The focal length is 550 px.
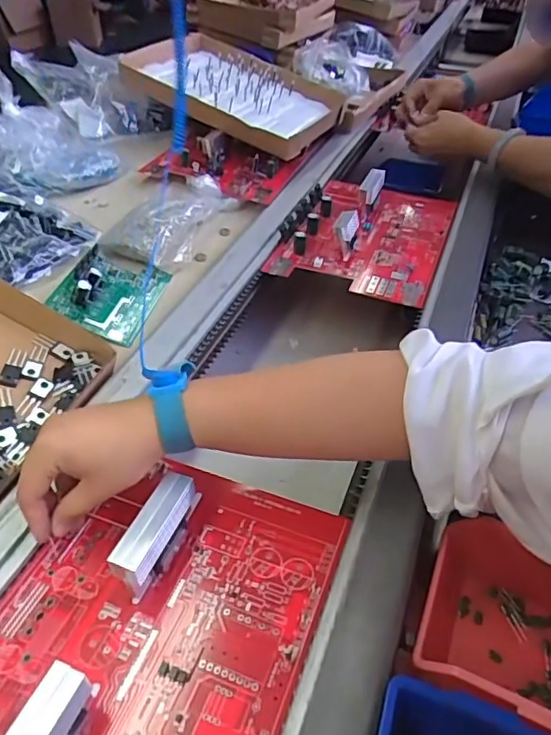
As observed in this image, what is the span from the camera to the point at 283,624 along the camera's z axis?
358 mm

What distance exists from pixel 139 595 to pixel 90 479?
0.085m

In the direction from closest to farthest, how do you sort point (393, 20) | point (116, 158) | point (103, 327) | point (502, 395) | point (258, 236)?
point (502, 395) → point (103, 327) → point (258, 236) → point (116, 158) → point (393, 20)

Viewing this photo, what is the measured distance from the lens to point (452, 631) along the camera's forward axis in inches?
15.86

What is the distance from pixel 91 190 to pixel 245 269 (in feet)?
0.966

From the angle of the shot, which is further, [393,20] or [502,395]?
[393,20]

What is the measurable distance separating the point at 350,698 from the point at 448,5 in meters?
2.167

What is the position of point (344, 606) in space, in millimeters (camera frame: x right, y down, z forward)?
(45, 156, 357)

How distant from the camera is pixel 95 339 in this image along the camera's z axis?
0.528 metres

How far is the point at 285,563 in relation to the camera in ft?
1.276

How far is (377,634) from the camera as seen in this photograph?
0.343 metres

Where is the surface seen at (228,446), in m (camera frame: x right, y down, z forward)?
(-0.033, 0.056, 0.388)

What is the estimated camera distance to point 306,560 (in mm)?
390

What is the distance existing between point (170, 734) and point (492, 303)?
0.586 metres

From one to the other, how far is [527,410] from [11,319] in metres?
0.468

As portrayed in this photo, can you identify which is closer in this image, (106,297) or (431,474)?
(431,474)

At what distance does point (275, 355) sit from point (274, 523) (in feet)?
1.150

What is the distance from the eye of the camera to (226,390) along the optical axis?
38.0cm

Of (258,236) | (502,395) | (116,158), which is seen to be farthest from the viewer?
(116,158)

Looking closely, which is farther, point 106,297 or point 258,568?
point 106,297

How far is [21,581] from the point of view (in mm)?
377

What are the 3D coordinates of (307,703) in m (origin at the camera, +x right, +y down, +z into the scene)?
(0.018, 0.194, 0.315)

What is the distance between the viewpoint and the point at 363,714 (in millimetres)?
310
